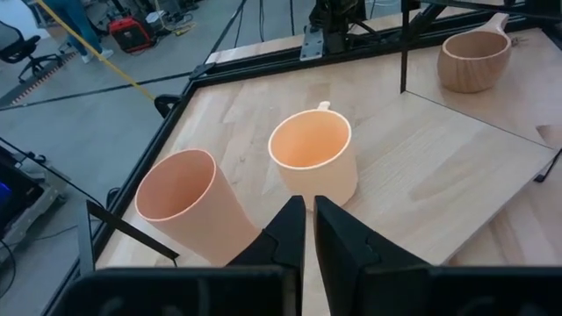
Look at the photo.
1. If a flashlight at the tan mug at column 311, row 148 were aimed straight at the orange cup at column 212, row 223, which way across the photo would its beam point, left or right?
left
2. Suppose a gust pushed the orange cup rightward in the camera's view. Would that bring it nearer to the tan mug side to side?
yes
